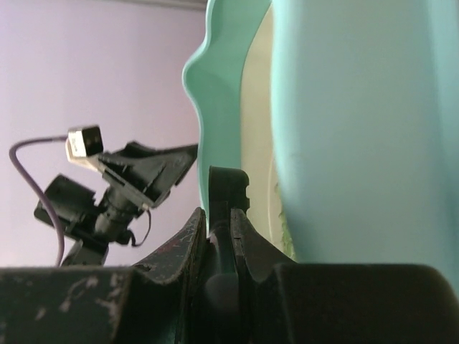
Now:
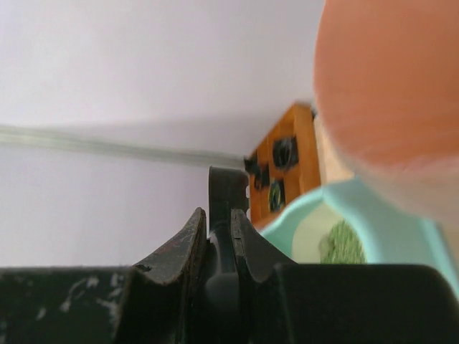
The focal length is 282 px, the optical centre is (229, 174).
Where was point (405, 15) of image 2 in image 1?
out of view
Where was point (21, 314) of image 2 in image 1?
on the gripper
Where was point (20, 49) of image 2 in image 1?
out of view
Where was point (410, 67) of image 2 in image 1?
out of view
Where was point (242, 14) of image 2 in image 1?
out of view
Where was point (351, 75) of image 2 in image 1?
out of view
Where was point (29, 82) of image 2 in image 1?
out of view
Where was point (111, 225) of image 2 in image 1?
[50, 88]
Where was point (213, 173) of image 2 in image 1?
moved
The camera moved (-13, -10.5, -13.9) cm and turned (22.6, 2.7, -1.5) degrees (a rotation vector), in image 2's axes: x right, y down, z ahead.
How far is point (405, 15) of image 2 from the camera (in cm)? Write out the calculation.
Same point in image 1: out of view, so can't triangulate
Depth by eye ≈ 24.4 cm
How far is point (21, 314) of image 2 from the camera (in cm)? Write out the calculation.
Same point in image 1: it moves with the camera, so can't triangulate
Depth by eye ≈ 3.1 cm
